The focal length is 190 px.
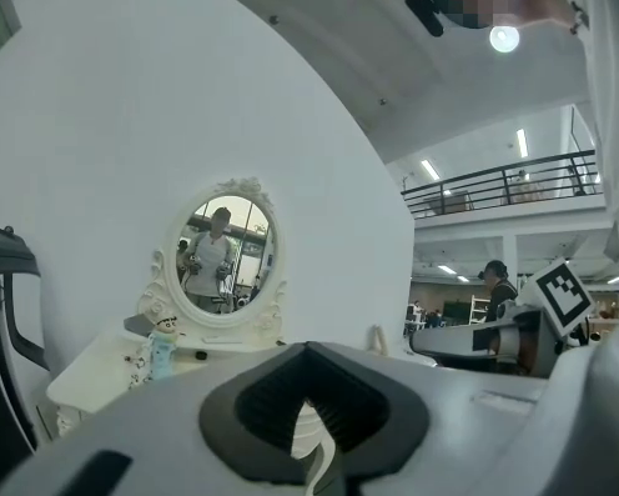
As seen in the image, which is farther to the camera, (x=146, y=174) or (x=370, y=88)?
(x=370, y=88)

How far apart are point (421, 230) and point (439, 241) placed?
435 millimetres

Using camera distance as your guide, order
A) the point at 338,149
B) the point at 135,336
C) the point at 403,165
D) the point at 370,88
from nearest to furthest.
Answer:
the point at 135,336 < the point at 338,149 < the point at 370,88 < the point at 403,165

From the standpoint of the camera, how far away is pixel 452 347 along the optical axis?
14.8cm

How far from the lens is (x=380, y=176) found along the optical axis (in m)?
1.537

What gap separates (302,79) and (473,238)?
3.365 meters

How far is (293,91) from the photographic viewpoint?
1.050 metres

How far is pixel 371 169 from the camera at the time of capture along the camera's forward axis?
1465 mm

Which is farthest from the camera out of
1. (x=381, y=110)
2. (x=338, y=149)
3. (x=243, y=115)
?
(x=381, y=110)

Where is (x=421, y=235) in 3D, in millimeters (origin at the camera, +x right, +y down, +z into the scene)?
(2221, -259, 3481)

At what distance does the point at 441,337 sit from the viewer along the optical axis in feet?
0.535

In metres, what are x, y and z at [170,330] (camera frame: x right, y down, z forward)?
(-0.418, 0.248, 0.457)

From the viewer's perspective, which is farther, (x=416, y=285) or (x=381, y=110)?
(x=416, y=285)

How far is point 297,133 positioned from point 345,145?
16.55 inches

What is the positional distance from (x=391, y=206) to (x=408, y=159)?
3.904 m

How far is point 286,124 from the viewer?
1001 millimetres

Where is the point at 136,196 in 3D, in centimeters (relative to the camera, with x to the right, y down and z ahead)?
(-68.8, -21.3, 57.7)

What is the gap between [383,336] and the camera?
1.259m

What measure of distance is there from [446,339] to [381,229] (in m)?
1.408

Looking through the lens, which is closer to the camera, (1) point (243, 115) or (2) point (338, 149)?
(1) point (243, 115)

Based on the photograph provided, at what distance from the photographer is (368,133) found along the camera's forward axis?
443.3 centimetres

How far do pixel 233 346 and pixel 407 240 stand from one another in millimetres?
1736

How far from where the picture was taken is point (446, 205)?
3.182 m
